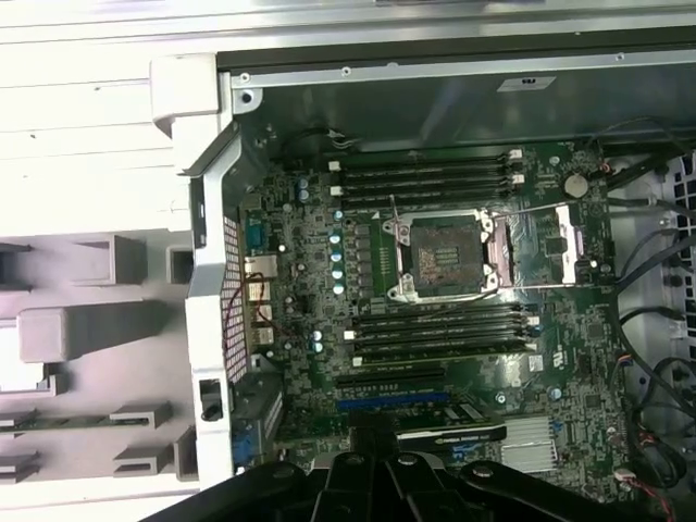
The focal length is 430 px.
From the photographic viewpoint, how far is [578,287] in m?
0.362

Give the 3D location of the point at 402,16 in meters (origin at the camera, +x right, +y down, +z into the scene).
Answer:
(0.052, -0.228, 0.389)

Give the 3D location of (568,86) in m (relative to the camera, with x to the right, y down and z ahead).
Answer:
(0.127, -0.104, 0.245)

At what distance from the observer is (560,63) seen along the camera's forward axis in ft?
0.703

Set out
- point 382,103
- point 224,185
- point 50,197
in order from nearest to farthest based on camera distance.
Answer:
point 224,185 → point 382,103 → point 50,197

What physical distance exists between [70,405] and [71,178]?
19.5cm

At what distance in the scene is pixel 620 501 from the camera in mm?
358

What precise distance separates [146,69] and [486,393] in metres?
0.409

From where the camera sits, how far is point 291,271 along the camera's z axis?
14.01 inches

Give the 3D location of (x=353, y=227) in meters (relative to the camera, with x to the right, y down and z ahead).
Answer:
(0.006, -0.033, 0.359)

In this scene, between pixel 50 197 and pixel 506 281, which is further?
pixel 50 197

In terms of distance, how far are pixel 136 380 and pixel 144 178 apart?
17.4 centimetres

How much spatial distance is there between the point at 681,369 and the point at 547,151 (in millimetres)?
222

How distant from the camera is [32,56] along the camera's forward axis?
37.9 centimetres

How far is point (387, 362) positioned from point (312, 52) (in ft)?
0.774

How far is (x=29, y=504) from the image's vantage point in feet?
1.194

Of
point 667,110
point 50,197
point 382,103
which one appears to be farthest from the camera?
point 50,197

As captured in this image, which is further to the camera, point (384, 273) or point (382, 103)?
point (384, 273)

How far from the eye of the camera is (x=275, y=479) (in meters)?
0.105

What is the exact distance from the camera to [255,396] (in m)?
0.289

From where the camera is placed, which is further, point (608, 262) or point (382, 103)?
point (608, 262)

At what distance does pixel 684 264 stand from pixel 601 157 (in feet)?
0.372

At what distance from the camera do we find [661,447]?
0.348 m
